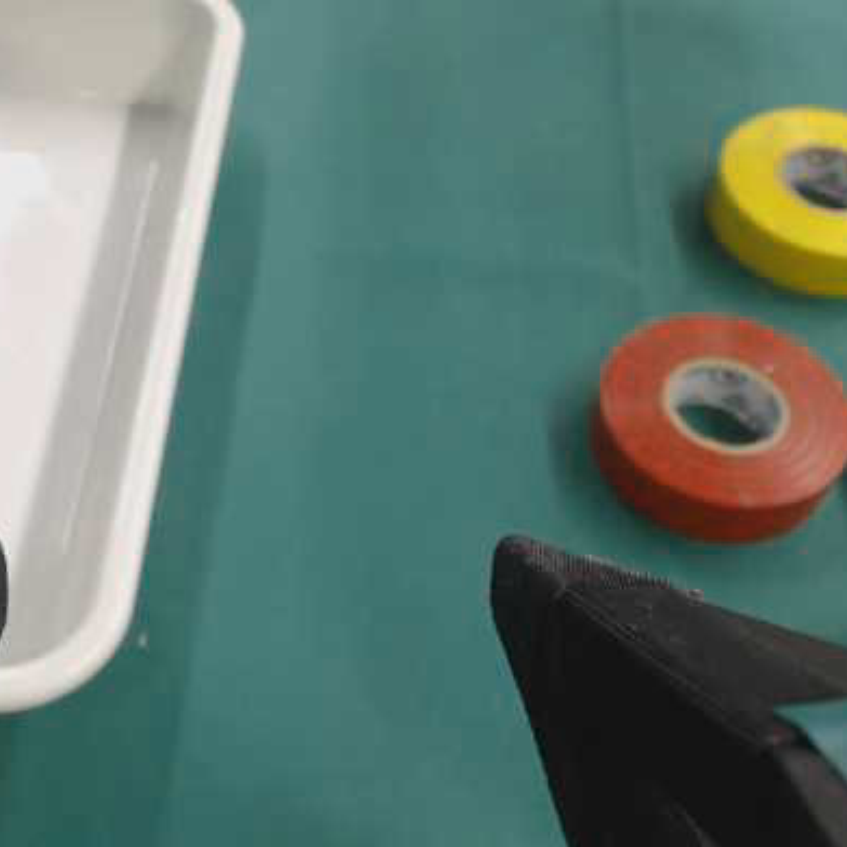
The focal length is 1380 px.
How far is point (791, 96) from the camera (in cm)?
52.3
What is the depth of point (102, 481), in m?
0.393
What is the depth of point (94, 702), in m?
0.369
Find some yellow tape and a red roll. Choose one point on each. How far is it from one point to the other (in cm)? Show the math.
Yellow tape: at (824, 200), depth ≈ 49.3 cm
Red roll: at (746, 481), depth ≈ 39.2 cm
Gap in the image plane ≈ 12.3 cm
Depth gap = 49.3 - 39.2 = 10.1 cm
Straight-line distance = √(gap in the image plane² + depth gap²) = √(12.3² + 10.1²) = 15.9 cm
